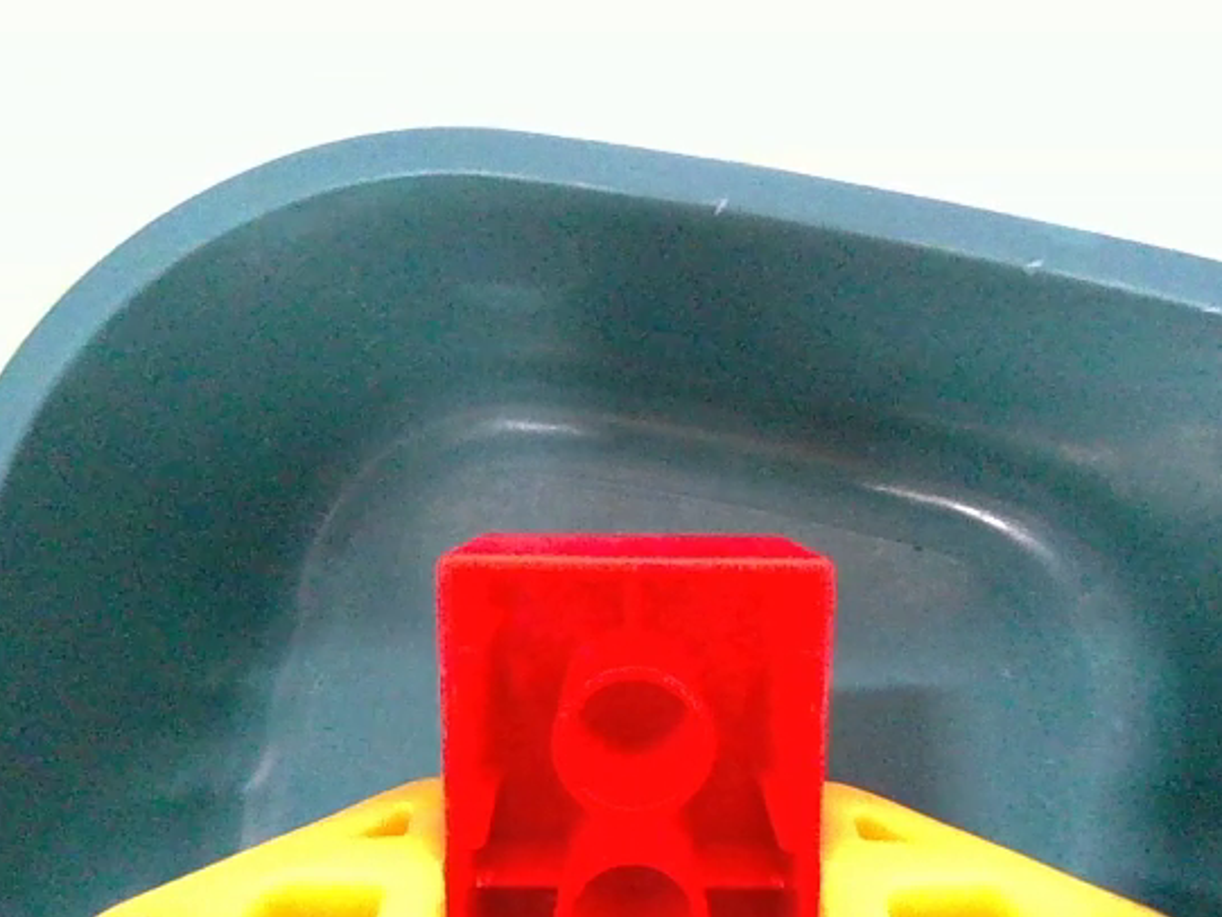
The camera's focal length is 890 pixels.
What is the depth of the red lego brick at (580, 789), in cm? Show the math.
Actual span ≈ 2.9 cm
Edges: (446, 789), (821, 789)
Span in pixels = 821 − 446 = 375 px
Distance from the camera = focal length × actual span ÷ span in pixels = 890 × 2.9 ÷ 375 = 6.9 cm
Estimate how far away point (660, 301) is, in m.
0.110
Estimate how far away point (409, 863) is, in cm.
7.3
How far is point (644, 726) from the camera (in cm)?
6.9
